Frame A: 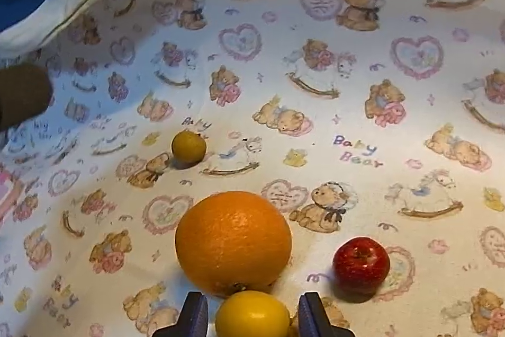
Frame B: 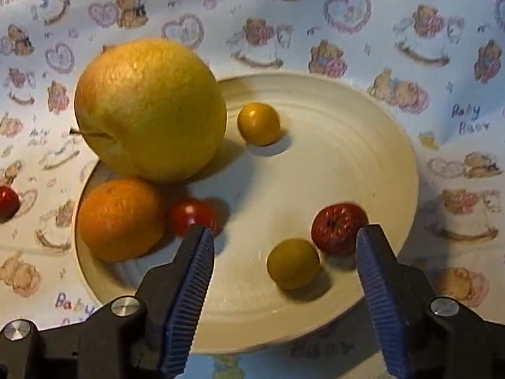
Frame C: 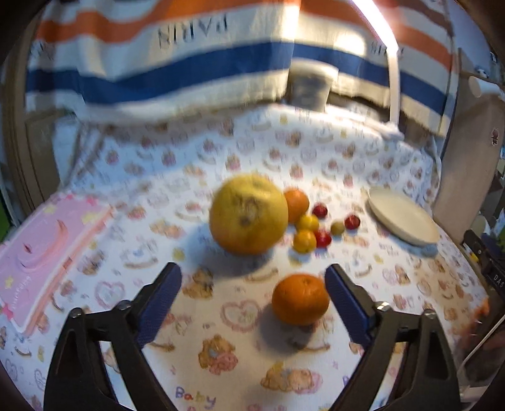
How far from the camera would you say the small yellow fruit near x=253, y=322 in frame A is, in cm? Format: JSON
{"value_cm": 12.1}

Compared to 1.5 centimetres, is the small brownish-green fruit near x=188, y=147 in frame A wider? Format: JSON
{"value": true}

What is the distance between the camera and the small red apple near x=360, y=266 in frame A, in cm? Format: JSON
{"value_cm": 13.4}

